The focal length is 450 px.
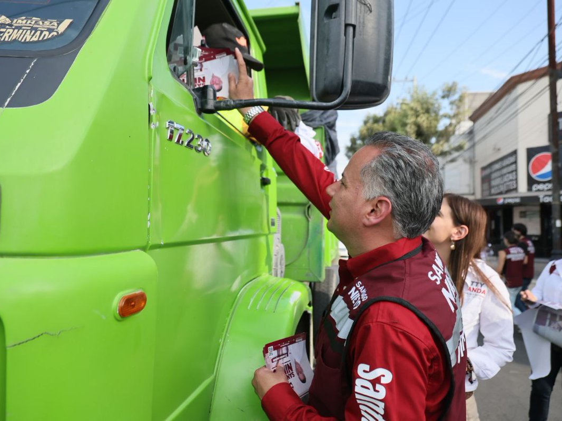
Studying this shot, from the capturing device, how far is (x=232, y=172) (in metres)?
1.91

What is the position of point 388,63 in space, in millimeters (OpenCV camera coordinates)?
(401, -547, 1688)

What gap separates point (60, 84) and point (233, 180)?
93 cm

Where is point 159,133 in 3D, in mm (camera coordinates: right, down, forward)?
(-348, -220, 1288)

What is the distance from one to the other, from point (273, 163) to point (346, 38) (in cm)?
160

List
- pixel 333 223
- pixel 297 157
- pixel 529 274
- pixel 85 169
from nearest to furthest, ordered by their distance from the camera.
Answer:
1. pixel 85 169
2. pixel 333 223
3. pixel 297 157
4. pixel 529 274

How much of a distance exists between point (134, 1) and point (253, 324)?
1236 mm

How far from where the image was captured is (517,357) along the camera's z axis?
579 cm

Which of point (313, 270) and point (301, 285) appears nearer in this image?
point (301, 285)

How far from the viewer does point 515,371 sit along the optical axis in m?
5.27

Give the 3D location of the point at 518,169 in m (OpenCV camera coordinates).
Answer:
(10.18, -1.75, 19.41)

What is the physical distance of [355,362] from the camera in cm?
117

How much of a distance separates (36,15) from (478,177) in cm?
2709

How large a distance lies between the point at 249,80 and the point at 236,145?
1.19ft

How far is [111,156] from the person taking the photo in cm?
109

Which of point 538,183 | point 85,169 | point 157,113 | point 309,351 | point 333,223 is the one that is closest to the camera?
point 85,169

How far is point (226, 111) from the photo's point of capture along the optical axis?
1.93 m

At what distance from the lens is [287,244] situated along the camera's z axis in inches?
165

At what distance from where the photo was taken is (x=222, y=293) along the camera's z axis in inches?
70.0

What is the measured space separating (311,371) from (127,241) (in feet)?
3.25

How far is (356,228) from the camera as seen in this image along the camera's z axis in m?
1.46

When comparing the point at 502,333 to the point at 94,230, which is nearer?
the point at 94,230
